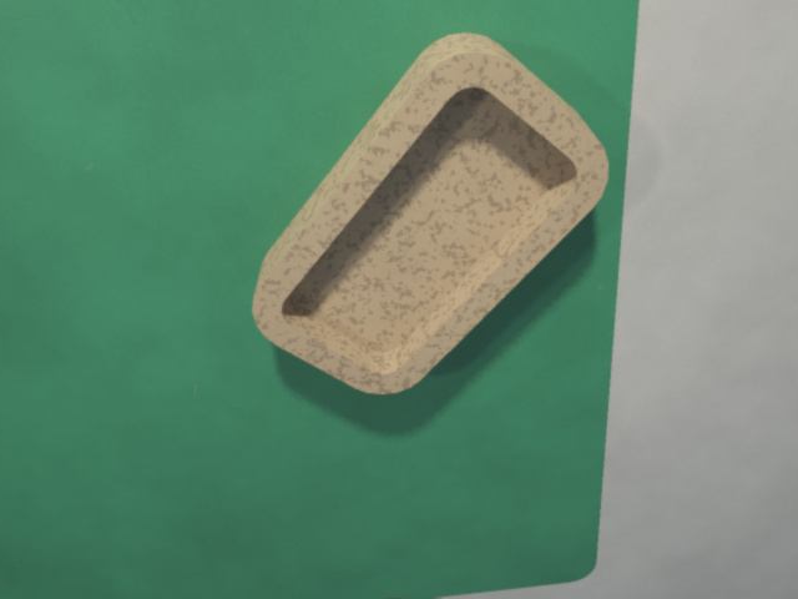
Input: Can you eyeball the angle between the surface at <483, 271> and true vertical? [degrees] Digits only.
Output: 1
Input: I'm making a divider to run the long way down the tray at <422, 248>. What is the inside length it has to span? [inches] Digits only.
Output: 4
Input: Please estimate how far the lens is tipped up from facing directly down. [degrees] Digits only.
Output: 34
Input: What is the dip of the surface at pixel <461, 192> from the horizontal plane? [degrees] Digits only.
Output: 0
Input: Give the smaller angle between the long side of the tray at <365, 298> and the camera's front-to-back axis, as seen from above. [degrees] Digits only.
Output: 41
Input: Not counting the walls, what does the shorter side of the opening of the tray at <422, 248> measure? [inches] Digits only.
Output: 2
